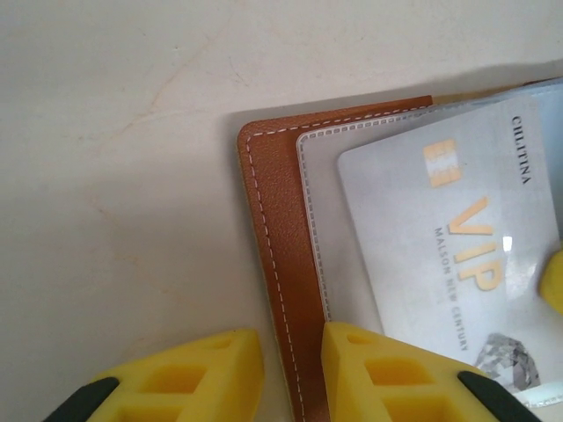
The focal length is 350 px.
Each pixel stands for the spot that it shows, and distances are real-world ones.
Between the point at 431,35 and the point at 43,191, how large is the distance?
0.113m

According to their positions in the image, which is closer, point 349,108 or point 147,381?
point 147,381

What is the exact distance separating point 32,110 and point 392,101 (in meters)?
0.090

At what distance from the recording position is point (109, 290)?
0.080 metres

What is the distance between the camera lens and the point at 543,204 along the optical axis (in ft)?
0.322

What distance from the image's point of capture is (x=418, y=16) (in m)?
0.103

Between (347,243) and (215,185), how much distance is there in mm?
36

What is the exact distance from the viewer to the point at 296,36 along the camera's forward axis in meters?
0.091

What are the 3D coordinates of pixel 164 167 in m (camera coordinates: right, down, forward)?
(-0.028, -0.010, 0.082)

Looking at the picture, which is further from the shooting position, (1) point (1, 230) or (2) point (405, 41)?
(2) point (405, 41)

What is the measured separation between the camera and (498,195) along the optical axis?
0.310 feet

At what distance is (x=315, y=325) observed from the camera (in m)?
0.090

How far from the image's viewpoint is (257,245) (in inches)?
3.53

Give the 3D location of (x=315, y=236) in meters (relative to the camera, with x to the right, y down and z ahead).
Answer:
(0.008, 0.007, 0.086)

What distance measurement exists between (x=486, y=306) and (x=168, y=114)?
10.0cm

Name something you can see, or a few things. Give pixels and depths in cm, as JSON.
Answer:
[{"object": "silver VIP credit card", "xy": [440, 236], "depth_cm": 9.3}, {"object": "brown leather card holder", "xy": [273, 220], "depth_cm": 8.4}, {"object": "white counter", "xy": [132, 132], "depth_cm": 8.0}]

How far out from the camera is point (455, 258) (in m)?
0.094
